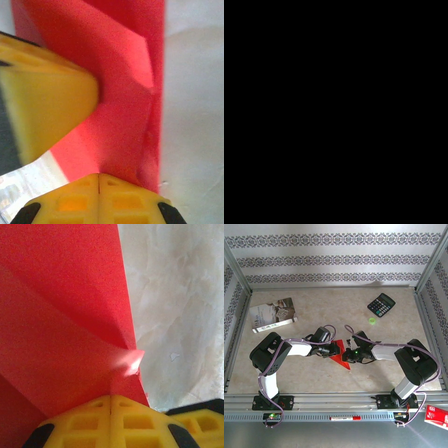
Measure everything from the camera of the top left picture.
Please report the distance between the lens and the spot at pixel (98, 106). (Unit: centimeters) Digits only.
8.6
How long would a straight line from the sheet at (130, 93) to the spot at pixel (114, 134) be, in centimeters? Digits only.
2.1
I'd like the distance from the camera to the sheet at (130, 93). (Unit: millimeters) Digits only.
74
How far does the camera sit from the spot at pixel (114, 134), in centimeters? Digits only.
8.4
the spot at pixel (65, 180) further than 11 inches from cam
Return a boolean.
False
